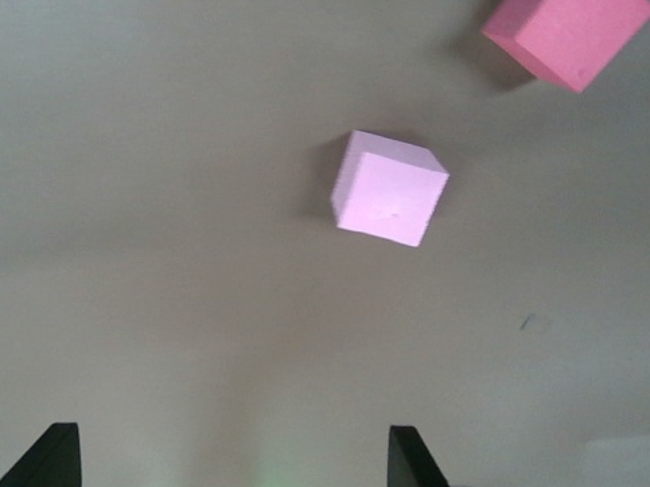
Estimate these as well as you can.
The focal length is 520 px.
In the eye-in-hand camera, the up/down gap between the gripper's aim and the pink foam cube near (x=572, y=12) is 19.8 cm up.
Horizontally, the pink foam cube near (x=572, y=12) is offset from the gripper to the right.
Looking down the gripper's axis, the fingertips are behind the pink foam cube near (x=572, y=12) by 16.9 cm.
